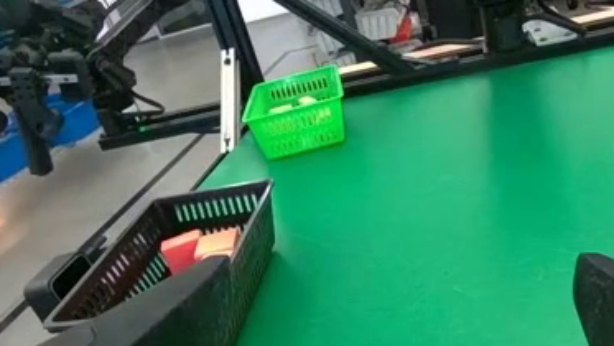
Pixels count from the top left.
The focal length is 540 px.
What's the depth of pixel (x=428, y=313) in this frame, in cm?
31.3
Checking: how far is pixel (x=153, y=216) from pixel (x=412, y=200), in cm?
21.1
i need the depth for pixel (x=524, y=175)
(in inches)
16.5
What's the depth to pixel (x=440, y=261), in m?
0.355
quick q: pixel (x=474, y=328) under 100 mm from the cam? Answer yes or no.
no
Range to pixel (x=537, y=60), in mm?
650
